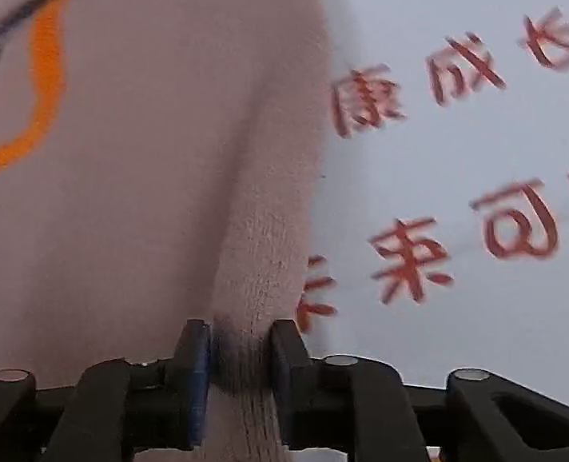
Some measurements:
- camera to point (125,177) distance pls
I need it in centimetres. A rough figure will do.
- 22 cm
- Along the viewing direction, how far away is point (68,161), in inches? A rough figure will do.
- 9 in
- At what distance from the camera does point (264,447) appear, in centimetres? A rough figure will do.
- 14 cm
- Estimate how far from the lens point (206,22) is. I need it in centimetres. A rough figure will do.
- 24 cm
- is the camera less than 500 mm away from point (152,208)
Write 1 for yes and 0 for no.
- 1
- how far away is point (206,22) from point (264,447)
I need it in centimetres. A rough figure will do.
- 17 cm
